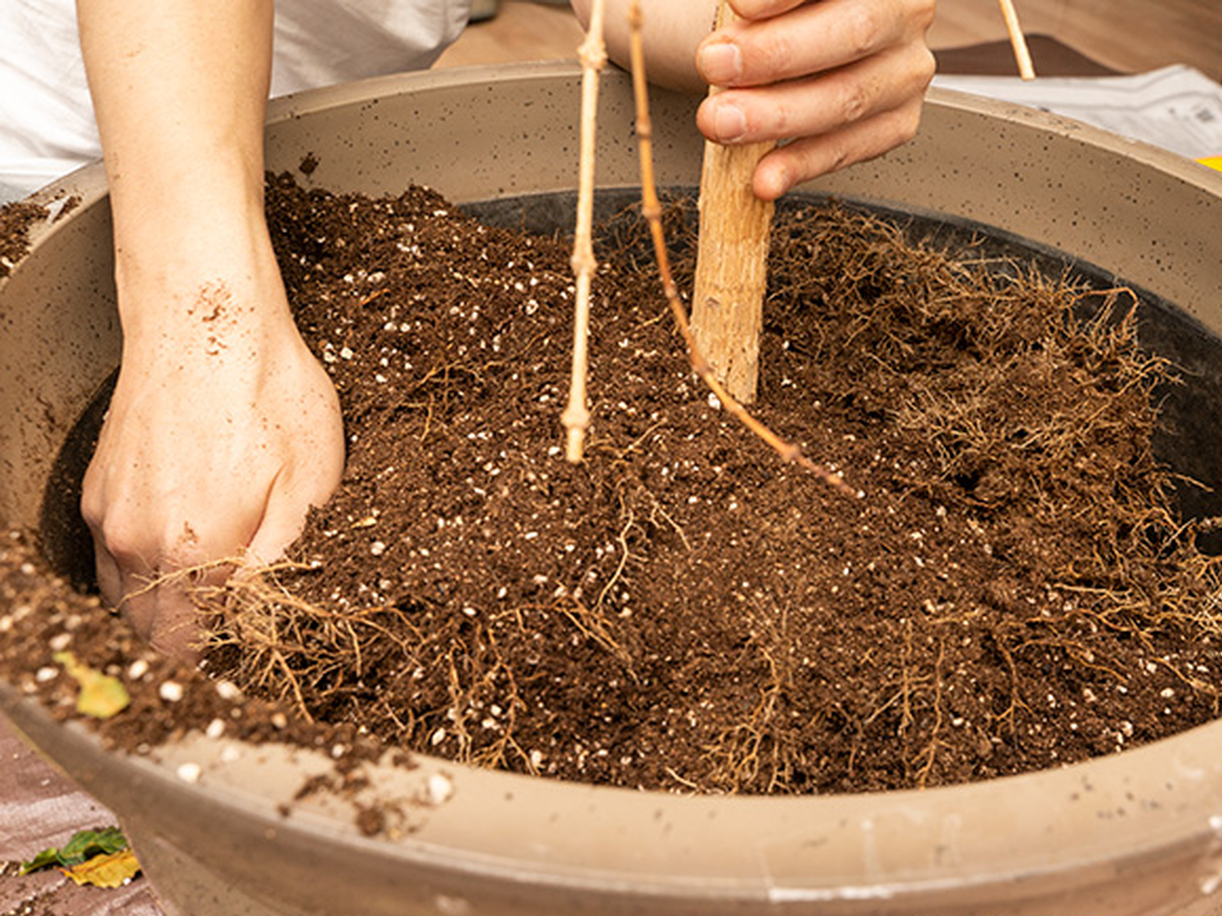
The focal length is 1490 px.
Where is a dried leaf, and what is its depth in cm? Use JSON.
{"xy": [81, 849], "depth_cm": 61.2}
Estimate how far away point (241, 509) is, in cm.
47.3
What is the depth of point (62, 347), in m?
0.500
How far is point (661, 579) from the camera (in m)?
0.476
